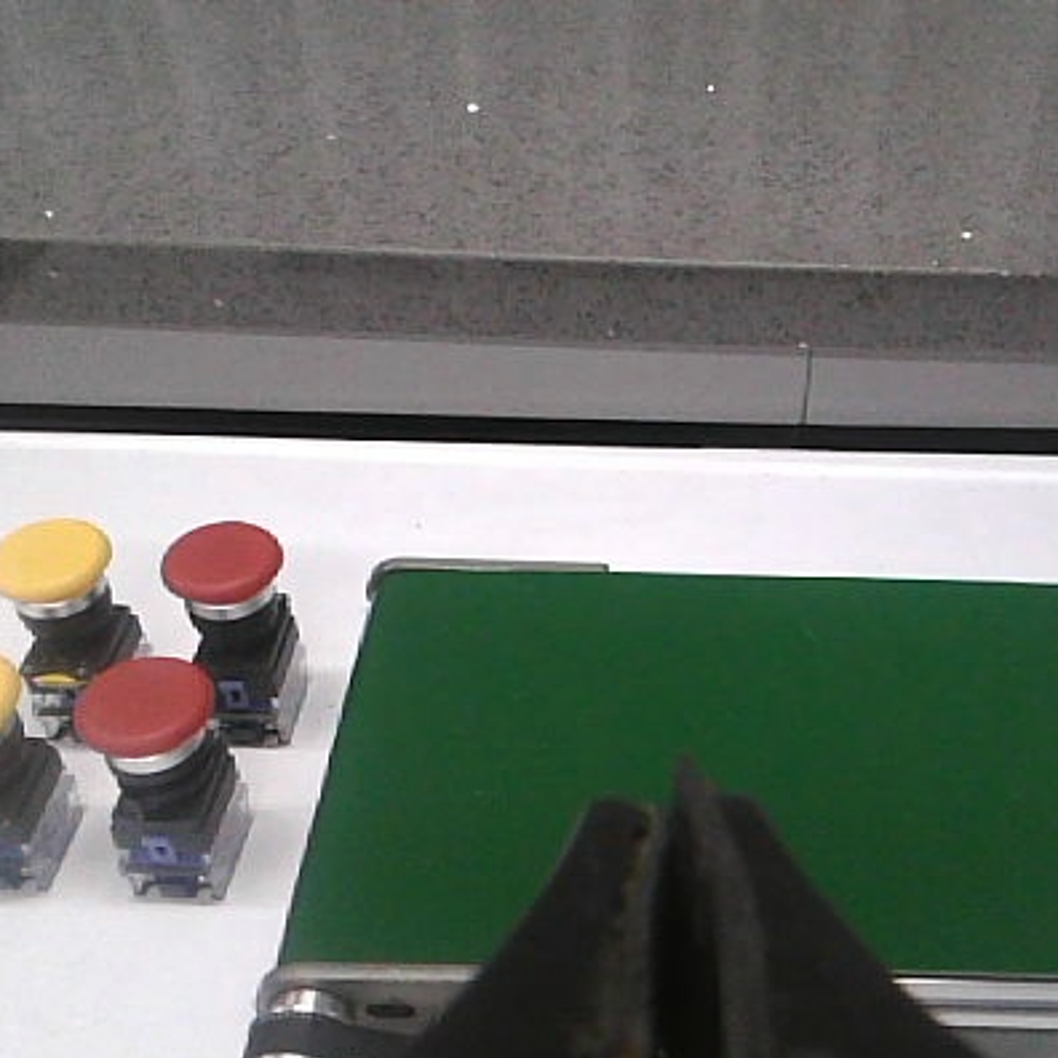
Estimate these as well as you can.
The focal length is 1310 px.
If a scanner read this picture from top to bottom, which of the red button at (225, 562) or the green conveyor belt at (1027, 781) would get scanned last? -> the green conveyor belt
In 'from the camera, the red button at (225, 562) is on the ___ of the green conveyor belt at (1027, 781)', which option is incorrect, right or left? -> right
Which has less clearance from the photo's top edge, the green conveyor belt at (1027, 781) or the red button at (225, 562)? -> the red button
